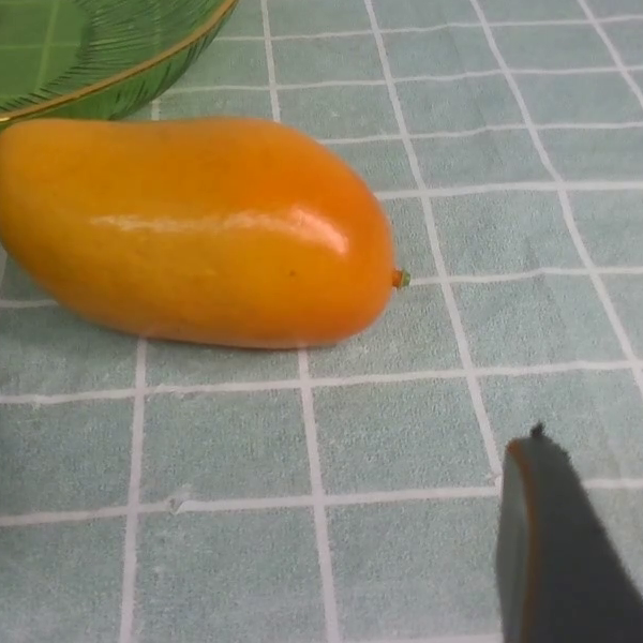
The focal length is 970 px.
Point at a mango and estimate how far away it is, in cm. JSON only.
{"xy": [194, 232], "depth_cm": 25.3}
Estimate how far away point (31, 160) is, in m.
0.27
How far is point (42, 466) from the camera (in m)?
0.26
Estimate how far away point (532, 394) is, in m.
0.28
